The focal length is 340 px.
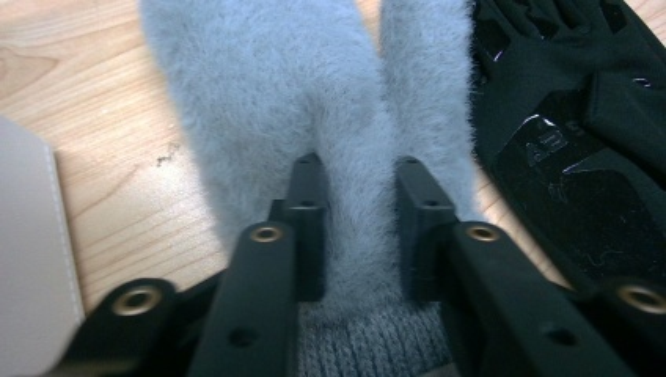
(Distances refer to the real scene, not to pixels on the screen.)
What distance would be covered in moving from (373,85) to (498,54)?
0.06 metres

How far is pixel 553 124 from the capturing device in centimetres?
12.7

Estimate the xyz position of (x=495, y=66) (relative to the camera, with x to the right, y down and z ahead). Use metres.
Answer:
(0.064, -0.048, 0.135)

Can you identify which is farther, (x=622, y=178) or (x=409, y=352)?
(x=622, y=178)

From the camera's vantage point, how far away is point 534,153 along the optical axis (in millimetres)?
125

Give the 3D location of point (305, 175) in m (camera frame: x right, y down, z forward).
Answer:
(-0.008, -0.004, 0.095)

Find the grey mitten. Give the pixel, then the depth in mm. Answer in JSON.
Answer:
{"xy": [314, 118], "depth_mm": 113}

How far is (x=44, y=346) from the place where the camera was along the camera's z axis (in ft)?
0.33

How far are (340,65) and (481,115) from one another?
53 mm

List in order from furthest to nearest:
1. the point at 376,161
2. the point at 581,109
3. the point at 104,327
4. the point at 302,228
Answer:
the point at 581,109 > the point at 376,161 > the point at 302,228 > the point at 104,327

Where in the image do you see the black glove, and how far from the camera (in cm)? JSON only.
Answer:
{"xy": [574, 134], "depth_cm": 12.6}

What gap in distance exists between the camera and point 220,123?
114mm

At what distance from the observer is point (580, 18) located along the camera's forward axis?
142 millimetres

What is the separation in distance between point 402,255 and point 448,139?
44 millimetres

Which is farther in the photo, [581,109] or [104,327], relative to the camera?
[581,109]

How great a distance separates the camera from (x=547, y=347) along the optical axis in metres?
0.05

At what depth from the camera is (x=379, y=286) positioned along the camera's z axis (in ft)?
0.32

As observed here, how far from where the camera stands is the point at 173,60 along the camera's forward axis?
0.12 meters

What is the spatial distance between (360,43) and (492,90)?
0.179 ft
